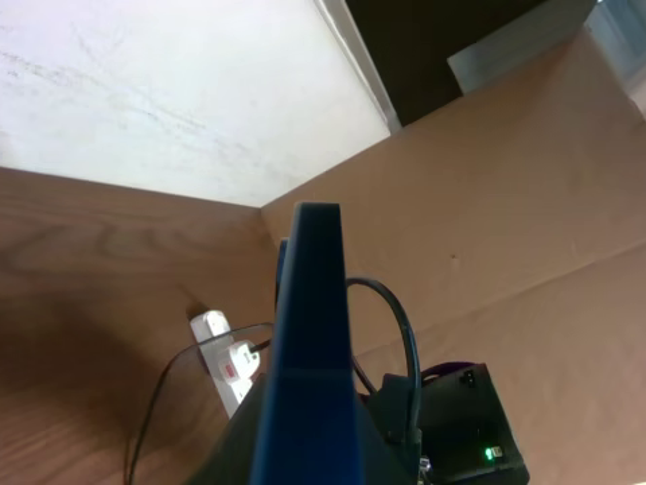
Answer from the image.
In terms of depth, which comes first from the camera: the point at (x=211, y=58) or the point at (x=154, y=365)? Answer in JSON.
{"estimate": "point at (x=211, y=58)"}
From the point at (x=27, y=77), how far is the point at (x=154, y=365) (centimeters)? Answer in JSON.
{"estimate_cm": 34}
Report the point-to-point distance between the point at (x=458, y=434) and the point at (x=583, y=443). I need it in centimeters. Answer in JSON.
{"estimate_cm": 79}
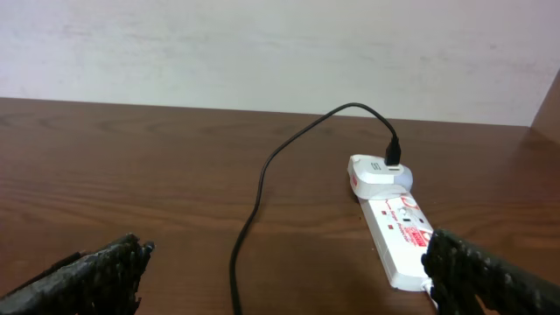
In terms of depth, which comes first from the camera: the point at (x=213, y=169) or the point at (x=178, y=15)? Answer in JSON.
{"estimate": "point at (x=213, y=169)"}
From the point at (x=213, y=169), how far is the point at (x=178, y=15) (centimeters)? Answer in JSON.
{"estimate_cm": 31}
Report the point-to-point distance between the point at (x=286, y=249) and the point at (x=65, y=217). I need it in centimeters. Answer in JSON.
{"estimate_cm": 26}
